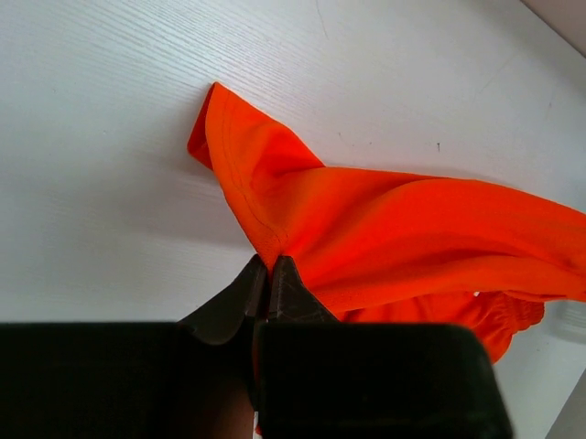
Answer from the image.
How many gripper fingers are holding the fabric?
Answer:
Two gripper fingers are holding the fabric.
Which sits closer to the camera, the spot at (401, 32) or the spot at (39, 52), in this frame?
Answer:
The spot at (39, 52)
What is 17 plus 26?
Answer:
It's 43
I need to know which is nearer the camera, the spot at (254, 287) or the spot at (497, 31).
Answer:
The spot at (254, 287)
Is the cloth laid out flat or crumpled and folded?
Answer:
Crumpled and folded
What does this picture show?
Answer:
A dark gripper is pinching a bright orange-red piece of fabric above a pale, lightly scuffed surface.
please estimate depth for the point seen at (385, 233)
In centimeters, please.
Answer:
Roughly 32.0 cm
